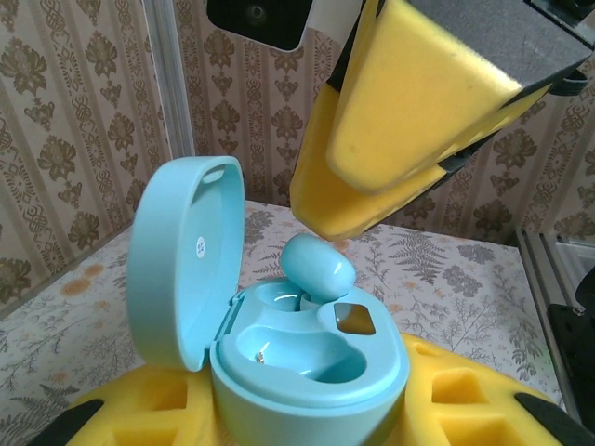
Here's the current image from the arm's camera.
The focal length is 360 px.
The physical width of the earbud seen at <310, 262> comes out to 1.3 cm.
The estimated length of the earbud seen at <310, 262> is 2.0 cm.
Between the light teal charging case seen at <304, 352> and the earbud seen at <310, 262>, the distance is 2.3 cm.
